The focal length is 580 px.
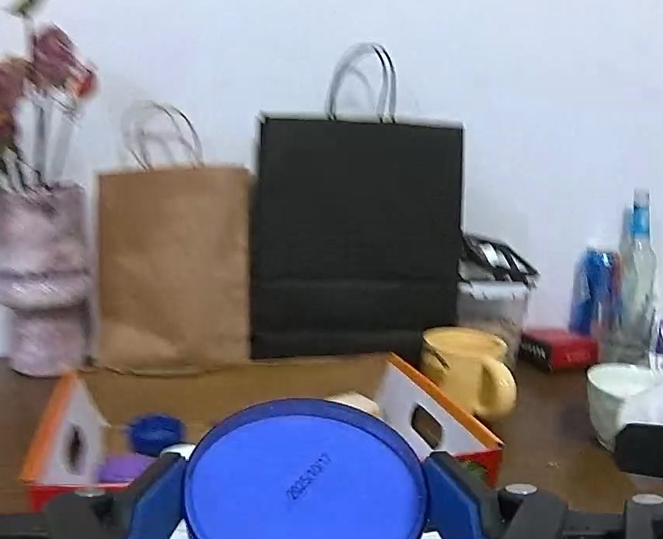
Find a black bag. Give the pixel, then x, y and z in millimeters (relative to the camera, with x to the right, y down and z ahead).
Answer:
[358,237], at (32, -38, 703)

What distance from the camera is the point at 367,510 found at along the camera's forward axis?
13.2 cm

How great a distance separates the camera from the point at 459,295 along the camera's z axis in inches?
28.95

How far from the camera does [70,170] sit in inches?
29.41

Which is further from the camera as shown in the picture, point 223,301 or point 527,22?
point 527,22

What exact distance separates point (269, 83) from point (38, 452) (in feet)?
1.894

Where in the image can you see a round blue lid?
(302, 495)

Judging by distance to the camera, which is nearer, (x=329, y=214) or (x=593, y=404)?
(x=593, y=404)

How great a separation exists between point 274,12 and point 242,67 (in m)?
0.092

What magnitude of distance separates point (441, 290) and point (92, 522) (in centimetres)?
66.2

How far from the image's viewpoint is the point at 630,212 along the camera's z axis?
0.864 meters

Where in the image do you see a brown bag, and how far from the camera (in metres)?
(175,268), 0.720 metres

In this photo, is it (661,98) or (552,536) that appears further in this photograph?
(661,98)

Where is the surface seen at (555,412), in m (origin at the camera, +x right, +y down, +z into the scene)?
(0.263, 0.162, 0.631)

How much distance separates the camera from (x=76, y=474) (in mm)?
396

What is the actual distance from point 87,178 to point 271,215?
28.0 centimetres

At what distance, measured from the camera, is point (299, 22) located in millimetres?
758

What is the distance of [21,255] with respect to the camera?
0.636 metres

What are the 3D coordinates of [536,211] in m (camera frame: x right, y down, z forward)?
(0.312, -0.092, 0.847)

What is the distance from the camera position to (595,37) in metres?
0.813
